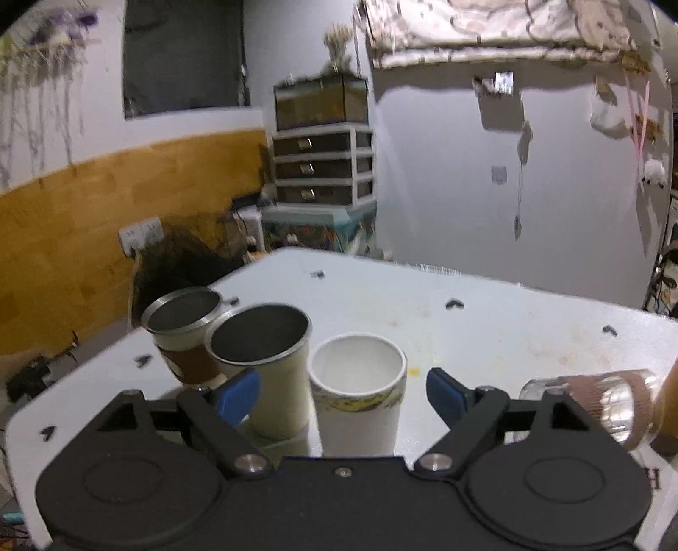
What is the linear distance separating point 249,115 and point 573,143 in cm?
134.7

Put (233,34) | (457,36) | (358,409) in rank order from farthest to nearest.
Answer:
(233,34), (457,36), (358,409)

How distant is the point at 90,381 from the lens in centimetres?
32.7

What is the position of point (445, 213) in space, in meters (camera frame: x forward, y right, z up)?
(1.120, 0.374, 0.303)

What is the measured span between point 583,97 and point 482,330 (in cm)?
95.1

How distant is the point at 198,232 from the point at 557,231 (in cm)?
135.3

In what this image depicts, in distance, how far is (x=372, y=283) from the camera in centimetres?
54.8

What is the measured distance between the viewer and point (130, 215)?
88.9cm

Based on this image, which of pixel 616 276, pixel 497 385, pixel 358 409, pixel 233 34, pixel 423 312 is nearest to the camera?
pixel 358 409

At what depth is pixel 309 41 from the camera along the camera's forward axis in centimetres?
102.9

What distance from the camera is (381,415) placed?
18.9cm

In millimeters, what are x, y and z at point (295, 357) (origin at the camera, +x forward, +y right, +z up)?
(225, -37, -46)

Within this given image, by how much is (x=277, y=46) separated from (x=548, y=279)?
5.010 ft

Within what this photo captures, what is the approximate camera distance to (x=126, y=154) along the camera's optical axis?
2.674ft

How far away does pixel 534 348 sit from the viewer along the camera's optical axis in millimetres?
351

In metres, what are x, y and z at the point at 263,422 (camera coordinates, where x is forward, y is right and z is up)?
(0.256, -0.073, -0.113)

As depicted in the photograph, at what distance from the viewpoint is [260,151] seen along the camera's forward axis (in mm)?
1361

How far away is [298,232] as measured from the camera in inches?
43.64

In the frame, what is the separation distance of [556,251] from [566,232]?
0.08 meters

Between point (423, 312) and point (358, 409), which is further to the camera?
point (423, 312)

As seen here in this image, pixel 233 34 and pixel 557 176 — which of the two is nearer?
pixel 557 176

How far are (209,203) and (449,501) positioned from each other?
134.2 centimetres

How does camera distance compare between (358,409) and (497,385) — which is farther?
(497,385)
